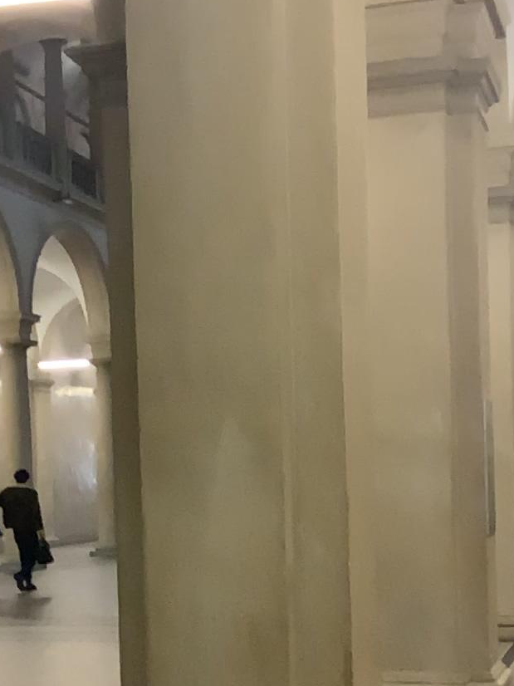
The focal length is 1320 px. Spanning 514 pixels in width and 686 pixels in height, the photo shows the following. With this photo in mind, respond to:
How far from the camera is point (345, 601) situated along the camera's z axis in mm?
4692

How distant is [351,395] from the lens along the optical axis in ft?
16.0

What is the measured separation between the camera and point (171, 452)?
15.3ft

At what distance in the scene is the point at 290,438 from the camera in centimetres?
454

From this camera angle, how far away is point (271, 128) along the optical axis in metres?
4.77

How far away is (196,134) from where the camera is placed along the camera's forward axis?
4.73 meters

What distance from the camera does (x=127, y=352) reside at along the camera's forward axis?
4814 mm

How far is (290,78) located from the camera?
4.84 meters
